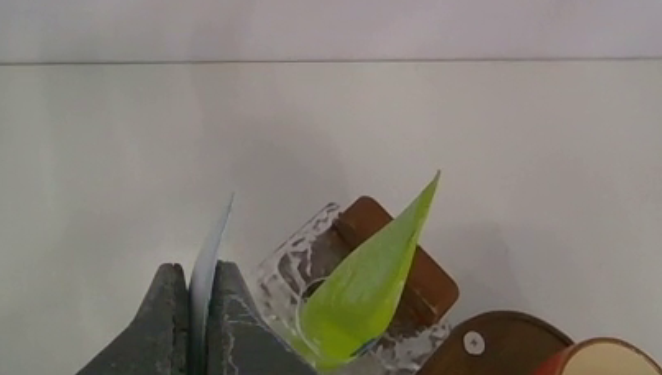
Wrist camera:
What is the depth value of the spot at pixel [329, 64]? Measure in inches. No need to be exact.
About 17 in from the camera.
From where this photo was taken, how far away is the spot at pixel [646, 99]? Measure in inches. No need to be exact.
Roughly 21 in from the viewpoint.
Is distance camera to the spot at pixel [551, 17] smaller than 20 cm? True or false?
False
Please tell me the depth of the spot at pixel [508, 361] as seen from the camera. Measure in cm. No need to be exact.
It's roughly 36 cm from the lens.
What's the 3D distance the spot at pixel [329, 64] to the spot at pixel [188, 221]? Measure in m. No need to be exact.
It's about 0.14 m.
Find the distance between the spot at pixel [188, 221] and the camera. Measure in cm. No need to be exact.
About 36 cm from the camera.
